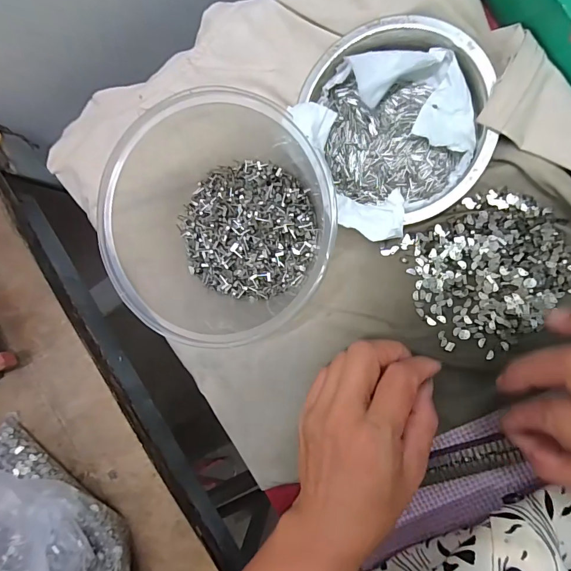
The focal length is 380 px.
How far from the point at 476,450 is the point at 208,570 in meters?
0.21

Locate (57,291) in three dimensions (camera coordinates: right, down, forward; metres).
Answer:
(-0.176, 0.005, 0.304)

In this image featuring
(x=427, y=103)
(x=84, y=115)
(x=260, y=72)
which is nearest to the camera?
(x=427, y=103)

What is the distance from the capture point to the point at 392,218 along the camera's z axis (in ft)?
0.79

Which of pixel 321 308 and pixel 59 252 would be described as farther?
pixel 59 252

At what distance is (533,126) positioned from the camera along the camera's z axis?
0.724ft

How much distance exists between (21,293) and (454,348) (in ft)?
1.06

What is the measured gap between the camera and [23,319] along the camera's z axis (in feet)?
1.00

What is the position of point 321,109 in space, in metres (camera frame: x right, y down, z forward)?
(0.024, -0.113, 0.251)

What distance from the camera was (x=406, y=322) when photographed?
0.26 m

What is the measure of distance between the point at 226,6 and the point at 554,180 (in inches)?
10.16

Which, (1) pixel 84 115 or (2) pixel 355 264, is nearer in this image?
(2) pixel 355 264

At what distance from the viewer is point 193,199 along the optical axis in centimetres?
29.2

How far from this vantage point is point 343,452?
0.20 meters

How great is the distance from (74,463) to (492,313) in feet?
1.08

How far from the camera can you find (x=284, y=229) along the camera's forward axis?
276mm

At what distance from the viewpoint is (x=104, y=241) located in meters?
0.23

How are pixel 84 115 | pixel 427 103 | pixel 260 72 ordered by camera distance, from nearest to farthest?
pixel 427 103, pixel 260 72, pixel 84 115

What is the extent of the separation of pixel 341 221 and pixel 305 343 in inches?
3.65

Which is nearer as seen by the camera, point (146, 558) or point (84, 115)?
point (146, 558)

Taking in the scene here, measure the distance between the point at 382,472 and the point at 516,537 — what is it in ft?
0.29

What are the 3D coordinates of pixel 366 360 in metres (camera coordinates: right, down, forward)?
(0.046, 0.042, 0.213)

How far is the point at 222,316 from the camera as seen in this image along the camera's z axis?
29.8 centimetres
